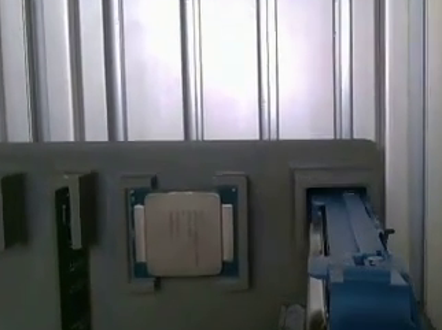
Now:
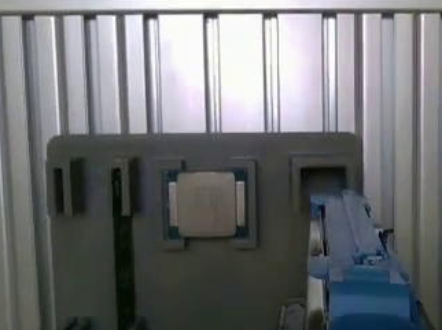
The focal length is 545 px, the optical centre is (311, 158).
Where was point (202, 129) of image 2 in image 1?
[179, 136]
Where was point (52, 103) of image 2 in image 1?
out of view
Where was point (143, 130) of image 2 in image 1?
[103, 138]
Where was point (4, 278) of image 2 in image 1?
out of view
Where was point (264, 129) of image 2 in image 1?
[259, 135]
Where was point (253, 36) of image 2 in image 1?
[244, 16]
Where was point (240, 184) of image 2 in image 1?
[228, 207]
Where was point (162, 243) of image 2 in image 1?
[126, 284]
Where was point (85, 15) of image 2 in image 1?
out of view
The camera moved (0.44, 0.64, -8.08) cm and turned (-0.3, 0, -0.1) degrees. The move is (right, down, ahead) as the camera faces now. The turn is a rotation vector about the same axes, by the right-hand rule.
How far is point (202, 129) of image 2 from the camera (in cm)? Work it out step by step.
Same point in image 1: (179, 136)
Lens distortion: small
Corrected for the turn = (179, 136) rotated by (0.3, 0, 0.1) degrees = (179, 133)
Disparity in x = 179 − 202 = -23 px
Pixels from centre = 179 − 311 = -132 px
Depth = (focal length × move right − pixels from centre × move ahead) / disparity = (545 × 0.44 − (-132) × (-8.08)) / (-23) = (239.8 − 1066.56) / (-23) = -826.76 / (-23) = 35.9 cm
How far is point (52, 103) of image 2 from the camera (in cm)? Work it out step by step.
Same point in image 1: out of view, so can't triangulate
Depth by eye ≈ 35.4 cm
